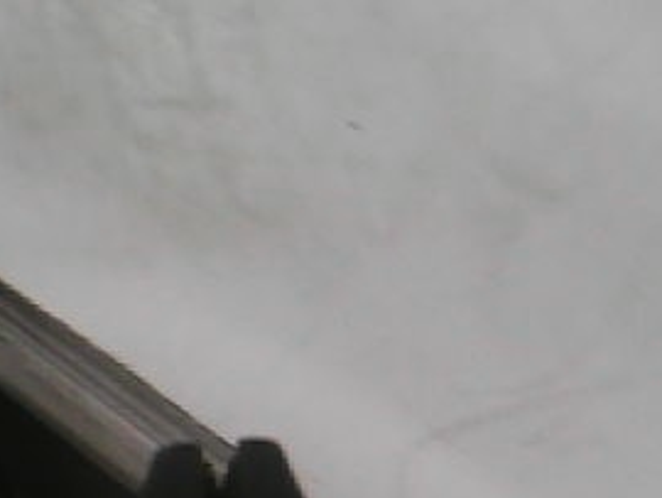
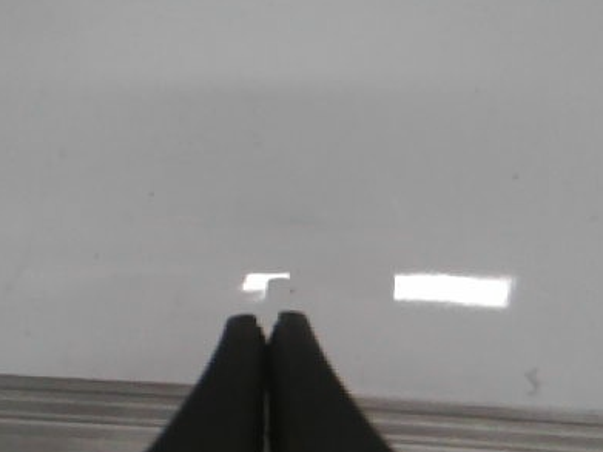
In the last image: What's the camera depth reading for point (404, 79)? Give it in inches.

6.5 inches

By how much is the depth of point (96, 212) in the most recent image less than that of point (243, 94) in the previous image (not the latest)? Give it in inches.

2.5 inches

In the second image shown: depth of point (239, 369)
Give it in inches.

3.7 inches

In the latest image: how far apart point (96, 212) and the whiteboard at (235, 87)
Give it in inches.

1.6 inches

